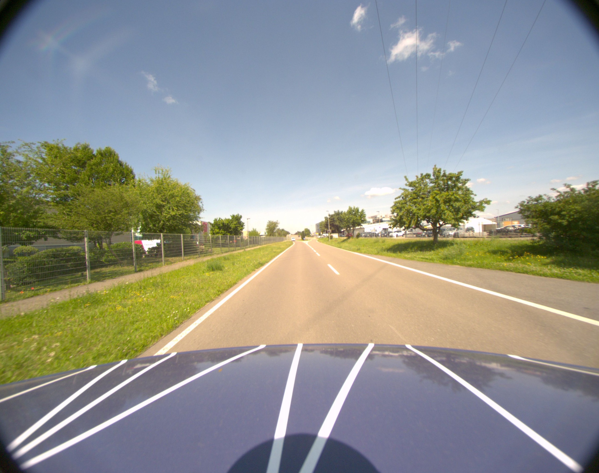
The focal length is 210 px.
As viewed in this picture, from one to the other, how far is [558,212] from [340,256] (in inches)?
441

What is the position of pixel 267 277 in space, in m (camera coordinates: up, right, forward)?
(-1.65, -1.45, 9.06)

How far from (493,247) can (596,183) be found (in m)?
4.54

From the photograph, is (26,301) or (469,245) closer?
(26,301)

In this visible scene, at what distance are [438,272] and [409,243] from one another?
32.3 feet

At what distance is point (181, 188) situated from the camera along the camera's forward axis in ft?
57.9

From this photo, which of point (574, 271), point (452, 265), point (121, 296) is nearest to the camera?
point (121, 296)

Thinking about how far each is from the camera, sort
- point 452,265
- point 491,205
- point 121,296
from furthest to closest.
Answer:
point 491,205
point 452,265
point 121,296

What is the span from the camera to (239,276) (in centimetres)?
896

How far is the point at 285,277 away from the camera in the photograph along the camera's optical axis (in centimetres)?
871

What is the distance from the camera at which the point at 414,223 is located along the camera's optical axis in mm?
14378

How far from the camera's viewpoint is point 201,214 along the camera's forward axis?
2651cm

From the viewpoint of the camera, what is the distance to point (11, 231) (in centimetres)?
677

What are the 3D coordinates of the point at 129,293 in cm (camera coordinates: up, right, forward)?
(-172, -542, 668)

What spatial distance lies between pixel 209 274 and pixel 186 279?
3.60ft

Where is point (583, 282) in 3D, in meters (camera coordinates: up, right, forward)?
(-1.30, 8.47, 6.30)

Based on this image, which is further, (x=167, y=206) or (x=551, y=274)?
(x=167, y=206)

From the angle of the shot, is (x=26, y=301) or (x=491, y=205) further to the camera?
(x=491, y=205)

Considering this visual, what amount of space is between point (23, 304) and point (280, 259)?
39.1ft

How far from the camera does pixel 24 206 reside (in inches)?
275

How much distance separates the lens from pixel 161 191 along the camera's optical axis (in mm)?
16292

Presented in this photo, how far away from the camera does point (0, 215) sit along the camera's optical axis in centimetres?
631

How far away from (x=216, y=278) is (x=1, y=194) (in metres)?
6.98
